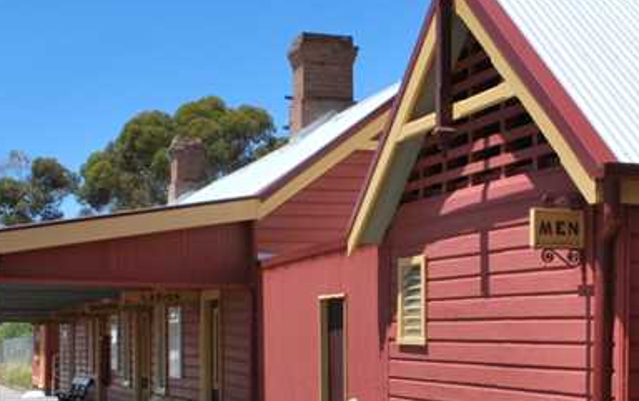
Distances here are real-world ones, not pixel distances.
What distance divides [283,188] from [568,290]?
8874 mm

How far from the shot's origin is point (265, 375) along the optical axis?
1567 cm

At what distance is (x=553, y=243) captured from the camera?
7.76 m

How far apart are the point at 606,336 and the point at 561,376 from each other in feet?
2.08

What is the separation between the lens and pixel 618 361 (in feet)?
24.7

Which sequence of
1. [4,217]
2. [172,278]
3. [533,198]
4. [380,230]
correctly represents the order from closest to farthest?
[533,198], [380,230], [172,278], [4,217]

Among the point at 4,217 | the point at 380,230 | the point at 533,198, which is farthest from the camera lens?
the point at 4,217

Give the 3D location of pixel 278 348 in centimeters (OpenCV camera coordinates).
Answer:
(-50, 182, 1517)

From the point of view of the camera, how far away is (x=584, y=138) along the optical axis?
7650 millimetres

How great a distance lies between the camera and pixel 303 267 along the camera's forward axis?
14.1 meters

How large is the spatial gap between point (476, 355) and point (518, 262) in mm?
977

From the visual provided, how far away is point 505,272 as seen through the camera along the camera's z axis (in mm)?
8971

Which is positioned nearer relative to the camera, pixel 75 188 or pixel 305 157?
pixel 305 157

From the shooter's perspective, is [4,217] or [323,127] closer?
[323,127]

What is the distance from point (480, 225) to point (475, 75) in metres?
1.22

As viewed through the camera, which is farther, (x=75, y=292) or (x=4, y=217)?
(x=4, y=217)

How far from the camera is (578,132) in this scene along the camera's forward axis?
7.73 meters

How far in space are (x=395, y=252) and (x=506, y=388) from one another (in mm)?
2505

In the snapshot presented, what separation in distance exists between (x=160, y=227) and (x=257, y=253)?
1.47 m

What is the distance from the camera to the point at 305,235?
55.9 feet

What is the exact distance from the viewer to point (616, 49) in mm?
9315

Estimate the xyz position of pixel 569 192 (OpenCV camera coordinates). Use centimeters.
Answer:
(165, -6, 810)

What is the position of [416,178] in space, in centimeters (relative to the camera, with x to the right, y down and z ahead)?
(85, -19, 1076)
